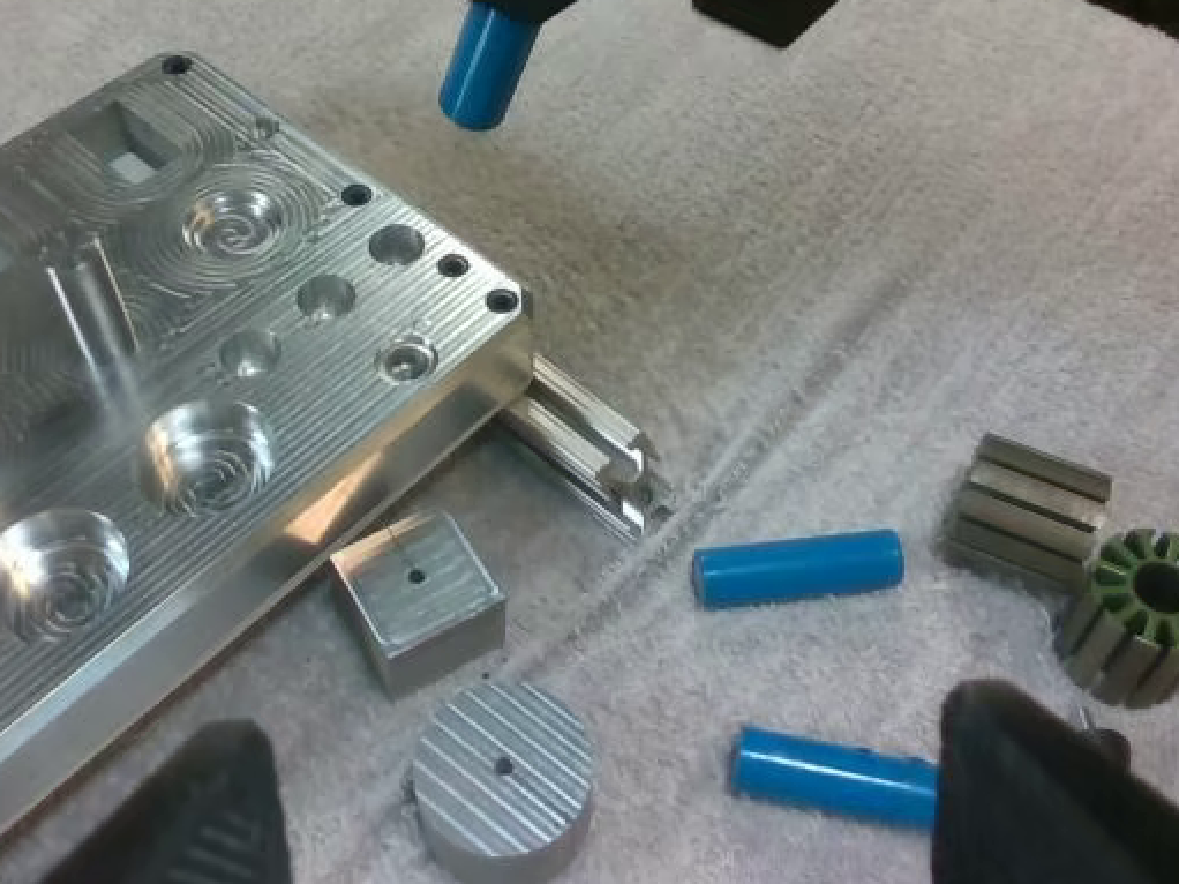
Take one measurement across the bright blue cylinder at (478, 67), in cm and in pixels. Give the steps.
Real size ~ 1.6 cm
Endpoints: (453, 58), (517, 82)
Size in the image = sqrt((517 - 453)**2 + (82 - 58)**2) = 68 px
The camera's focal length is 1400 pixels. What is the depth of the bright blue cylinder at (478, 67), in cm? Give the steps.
Distance = focal length * real size / size in the image = 1400 * 1.6 / 68 = 32.9 cm
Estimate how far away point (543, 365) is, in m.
0.475
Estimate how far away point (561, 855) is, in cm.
38.6
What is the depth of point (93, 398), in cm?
42.0
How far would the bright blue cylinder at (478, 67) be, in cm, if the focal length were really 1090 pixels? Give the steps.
Distance = focal length * real size / size in the image = 1090 * 1.6 / 68 = 25.6 cm
